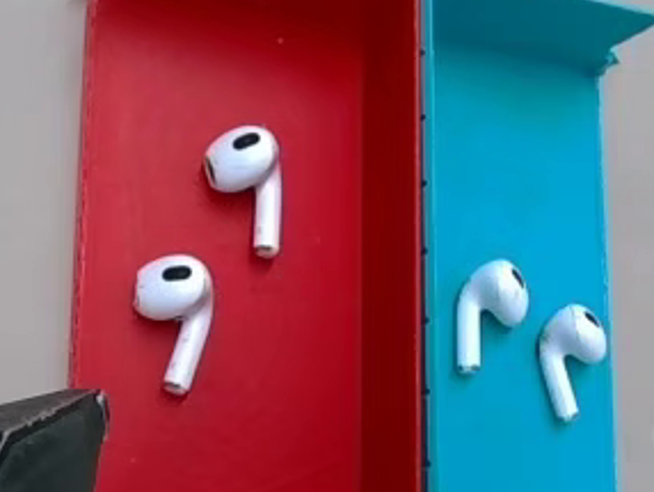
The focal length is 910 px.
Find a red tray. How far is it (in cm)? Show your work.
Location: (270, 479)
Endpoints: (78, 239), (419, 237)
Span in pixels = √((419 − 78)² + (239 − 237)²) = 341 px
Physical span ≈ 7.7 cm
Distance = focal length × physical span ÷ span in pixels = 910 × 7.7 ÷ 341 = 20.5 cm
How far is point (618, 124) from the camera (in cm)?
26.3
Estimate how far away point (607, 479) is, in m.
0.240
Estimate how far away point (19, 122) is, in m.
0.205
